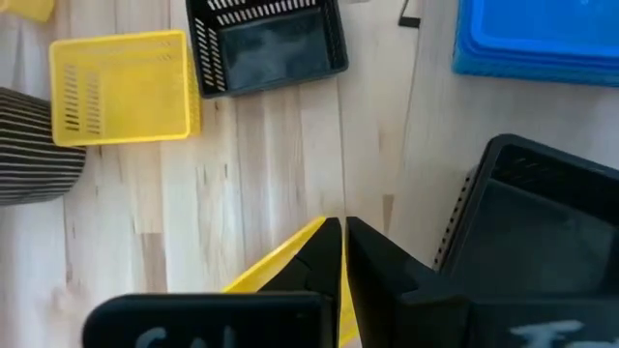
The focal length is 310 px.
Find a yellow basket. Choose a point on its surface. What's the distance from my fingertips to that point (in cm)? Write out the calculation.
Where the fingertips would meet: at (341, 232), depth ≈ 11.0 cm
Yellow basket: at (126, 97), depth ≈ 38.6 cm
Ahead = object depth − fingertip depth = 38.6 − 11.0 = 27.6 cm
Right of the fingertips ≈ -24.1 cm
Down from the fingertips ≈ -11.9 cm
Distance = √(ahead² + right² + down²) = √(27.6² + (-24.1)² + (-11.9)²) = 38.5 cm
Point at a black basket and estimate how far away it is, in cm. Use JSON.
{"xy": [269, 44], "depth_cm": 37.1}
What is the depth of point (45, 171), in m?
0.34
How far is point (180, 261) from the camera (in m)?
0.38
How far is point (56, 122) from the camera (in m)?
0.34
